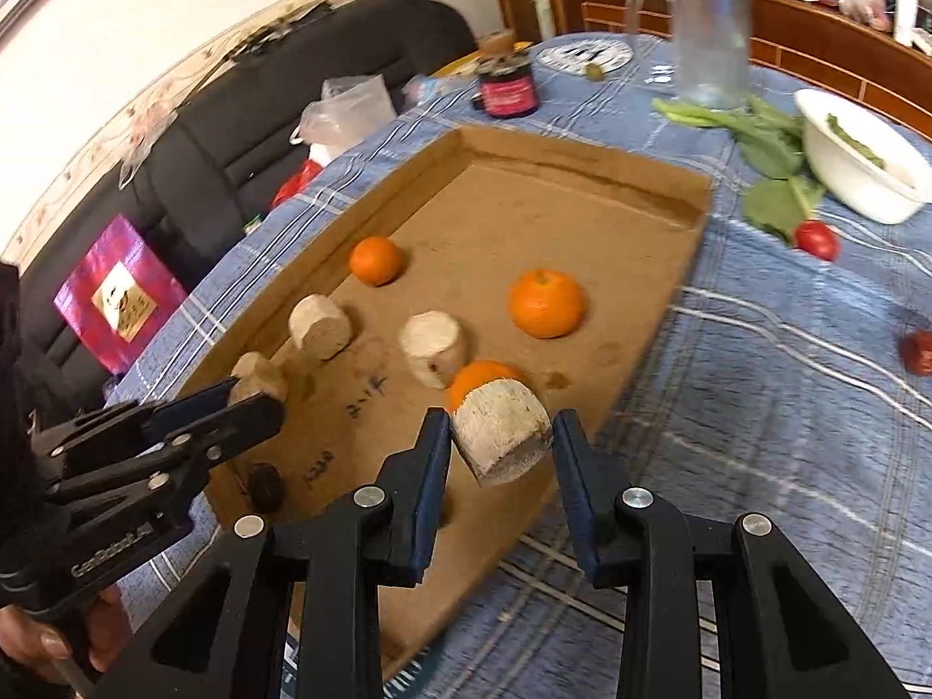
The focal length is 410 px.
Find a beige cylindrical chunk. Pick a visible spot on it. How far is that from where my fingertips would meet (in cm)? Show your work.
Where the fingertips would meet: at (500, 425), depth ≈ 12.9 cm
Beige cylindrical chunk: at (431, 339), depth ≈ 19.0 cm
Ahead = object depth − fingertip depth = 19.0 − 12.9 = 6.1 cm
Right of the fingertips ≈ -3.2 cm
Down from the fingertips ≈ -2.4 cm
Distance = √(ahead² + right² + down²) = √(6.1² + (-3.2)² + (-2.4)²) = 7.3 cm
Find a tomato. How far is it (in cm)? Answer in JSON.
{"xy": [816, 238], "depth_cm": 18.5}
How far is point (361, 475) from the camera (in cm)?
17.9
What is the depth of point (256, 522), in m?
0.064
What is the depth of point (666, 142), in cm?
29.7
